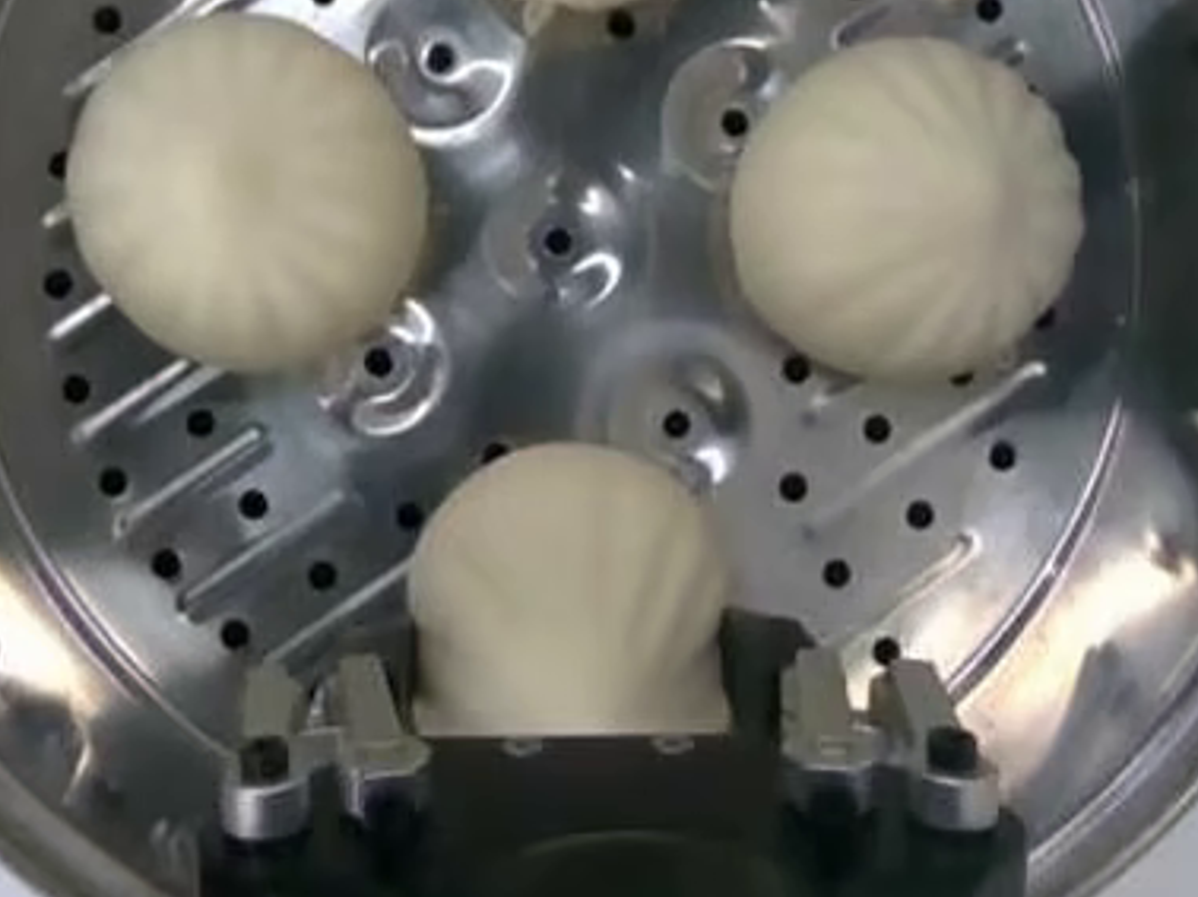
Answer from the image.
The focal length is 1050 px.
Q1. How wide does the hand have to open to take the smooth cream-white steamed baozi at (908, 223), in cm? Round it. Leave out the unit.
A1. 7

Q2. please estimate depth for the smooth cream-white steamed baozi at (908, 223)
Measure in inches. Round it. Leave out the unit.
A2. 8

